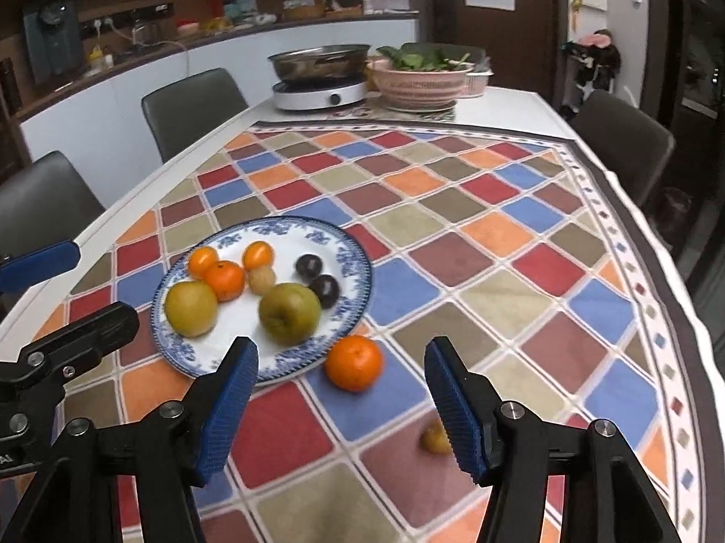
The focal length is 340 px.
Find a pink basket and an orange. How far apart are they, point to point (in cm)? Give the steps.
Pink basket: at (405, 88), depth ≈ 66.6 cm
Orange: at (352, 366), depth ≈ 21.9 cm
Offset in the image plane ≈ 44.6 cm
Depth offset = 66.6 − 21.9 = 44.7 cm
Distance = √(offset in the image plane² + depth offset²) = √(44.6² + 44.7²) = 63.1 cm
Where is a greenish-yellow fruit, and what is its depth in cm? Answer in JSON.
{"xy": [189, 305], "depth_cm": 26.0}
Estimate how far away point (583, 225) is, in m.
0.360
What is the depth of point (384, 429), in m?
0.207
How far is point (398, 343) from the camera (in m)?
0.263
